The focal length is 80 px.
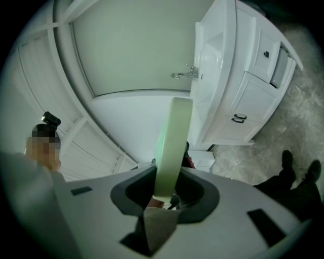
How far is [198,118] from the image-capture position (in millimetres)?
666

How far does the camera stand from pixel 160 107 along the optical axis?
1.004 meters

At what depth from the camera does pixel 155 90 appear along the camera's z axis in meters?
0.978

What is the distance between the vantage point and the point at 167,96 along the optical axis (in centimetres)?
87.4

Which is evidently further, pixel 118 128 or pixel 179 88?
pixel 118 128

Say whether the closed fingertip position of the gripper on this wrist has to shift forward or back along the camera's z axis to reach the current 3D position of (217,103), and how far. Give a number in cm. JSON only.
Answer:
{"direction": "forward", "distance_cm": 23.6}

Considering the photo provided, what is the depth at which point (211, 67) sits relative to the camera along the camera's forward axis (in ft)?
1.540

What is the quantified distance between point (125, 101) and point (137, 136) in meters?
0.895

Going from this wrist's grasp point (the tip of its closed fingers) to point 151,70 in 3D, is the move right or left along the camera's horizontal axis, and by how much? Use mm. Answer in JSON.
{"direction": "left", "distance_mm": 139}

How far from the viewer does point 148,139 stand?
170.3cm

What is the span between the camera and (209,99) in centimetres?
67.2

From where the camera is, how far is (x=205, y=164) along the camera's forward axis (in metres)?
1.592

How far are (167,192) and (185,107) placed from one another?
0.108m

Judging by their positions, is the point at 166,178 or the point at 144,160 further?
the point at 144,160

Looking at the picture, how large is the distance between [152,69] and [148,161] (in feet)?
10.771

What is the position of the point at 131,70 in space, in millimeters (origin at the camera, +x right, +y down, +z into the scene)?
(-427, -753, 809)

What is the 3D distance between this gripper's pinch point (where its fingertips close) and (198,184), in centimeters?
6.3

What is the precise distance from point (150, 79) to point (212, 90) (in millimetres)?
743

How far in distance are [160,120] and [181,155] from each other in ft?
3.715

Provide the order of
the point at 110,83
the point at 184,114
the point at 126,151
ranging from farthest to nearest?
the point at 126,151, the point at 110,83, the point at 184,114

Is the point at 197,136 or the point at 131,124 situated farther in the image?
the point at 131,124

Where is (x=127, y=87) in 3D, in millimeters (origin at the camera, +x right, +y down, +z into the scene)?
(-544, -615, 999)

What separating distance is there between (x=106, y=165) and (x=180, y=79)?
2.917m

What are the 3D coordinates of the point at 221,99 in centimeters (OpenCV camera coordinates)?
(29.8, -15.0, 32.7)

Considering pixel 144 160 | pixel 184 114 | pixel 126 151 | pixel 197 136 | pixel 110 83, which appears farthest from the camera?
pixel 144 160

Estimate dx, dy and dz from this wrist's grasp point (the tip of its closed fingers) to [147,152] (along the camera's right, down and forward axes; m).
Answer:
(-0.512, 0.755, 2.264)

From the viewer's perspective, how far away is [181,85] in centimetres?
88.7
